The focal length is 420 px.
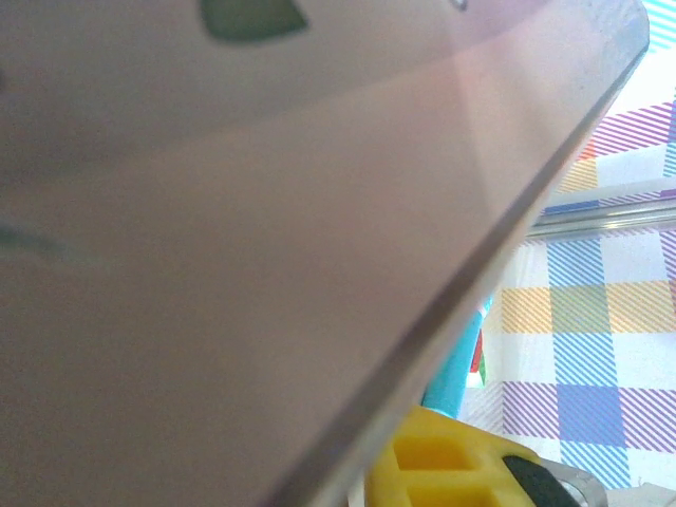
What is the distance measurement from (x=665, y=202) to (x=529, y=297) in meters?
0.270

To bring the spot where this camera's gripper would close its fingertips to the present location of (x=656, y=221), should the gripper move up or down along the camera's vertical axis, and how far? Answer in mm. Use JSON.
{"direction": "up", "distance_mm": 93}

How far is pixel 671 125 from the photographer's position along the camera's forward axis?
0.552 m

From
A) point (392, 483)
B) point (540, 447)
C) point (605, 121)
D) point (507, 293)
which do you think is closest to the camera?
point (392, 483)

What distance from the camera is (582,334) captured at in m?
0.708

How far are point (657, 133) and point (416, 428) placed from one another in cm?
69.2

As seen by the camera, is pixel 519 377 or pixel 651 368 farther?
pixel 519 377

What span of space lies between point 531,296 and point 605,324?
0.126m

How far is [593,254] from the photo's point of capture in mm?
751

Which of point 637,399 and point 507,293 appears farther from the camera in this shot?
point 507,293

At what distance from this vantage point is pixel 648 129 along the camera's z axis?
0.563 meters

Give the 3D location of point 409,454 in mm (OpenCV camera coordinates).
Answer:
(13, 34, 69)

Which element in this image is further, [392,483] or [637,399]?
[637,399]

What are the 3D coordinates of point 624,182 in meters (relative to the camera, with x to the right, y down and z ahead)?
(0.480, -0.119, 0.673)

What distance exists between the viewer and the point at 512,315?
2.559 ft

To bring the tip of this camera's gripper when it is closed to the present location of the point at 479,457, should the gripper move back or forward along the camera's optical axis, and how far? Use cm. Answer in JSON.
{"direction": "back", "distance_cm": 3.1}

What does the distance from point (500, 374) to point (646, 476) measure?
9.13 inches

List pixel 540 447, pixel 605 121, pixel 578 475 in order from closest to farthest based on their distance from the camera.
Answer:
pixel 578 475 → pixel 605 121 → pixel 540 447

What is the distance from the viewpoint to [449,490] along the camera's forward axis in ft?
0.186

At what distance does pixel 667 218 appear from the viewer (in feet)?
2.278

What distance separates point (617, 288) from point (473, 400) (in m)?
0.384

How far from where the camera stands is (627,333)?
2.211ft

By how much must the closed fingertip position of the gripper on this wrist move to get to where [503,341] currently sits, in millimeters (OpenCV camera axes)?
(318, 126, 675)

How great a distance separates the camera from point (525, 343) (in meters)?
0.748

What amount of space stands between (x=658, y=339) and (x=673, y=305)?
0.061 metres

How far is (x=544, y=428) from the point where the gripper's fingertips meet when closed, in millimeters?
726

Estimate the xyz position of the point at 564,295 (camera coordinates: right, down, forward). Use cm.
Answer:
(42.3, 7.3, 74.8)
